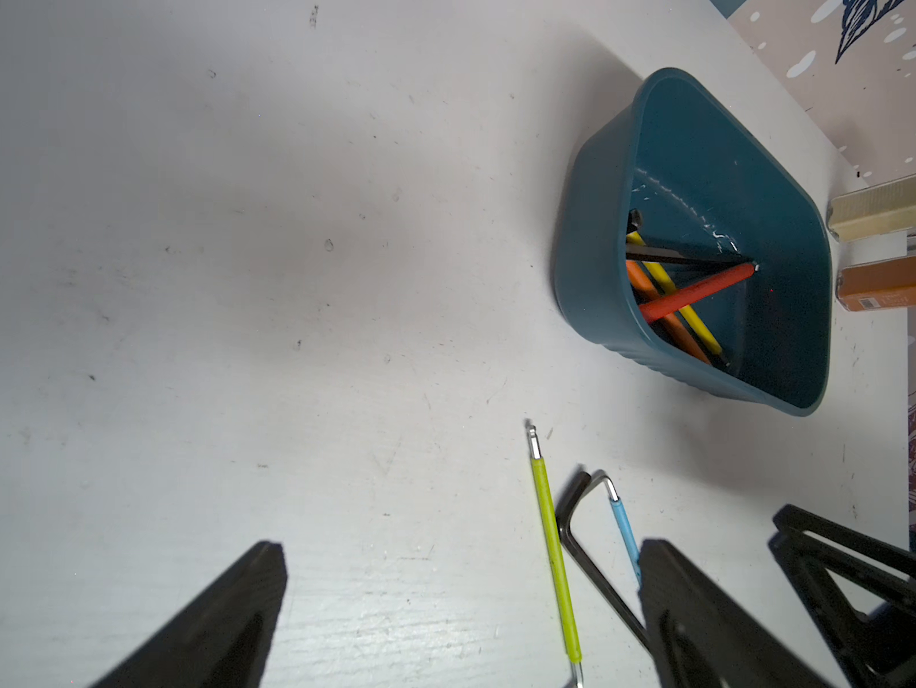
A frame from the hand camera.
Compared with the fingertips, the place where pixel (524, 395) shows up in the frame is higher.
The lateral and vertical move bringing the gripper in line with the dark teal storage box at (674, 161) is 15.4 centimetres right and 6.7 centimetres up.
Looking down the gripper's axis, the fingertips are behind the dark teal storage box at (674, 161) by 24.2 centimetres.
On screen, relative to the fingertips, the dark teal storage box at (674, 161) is higher.
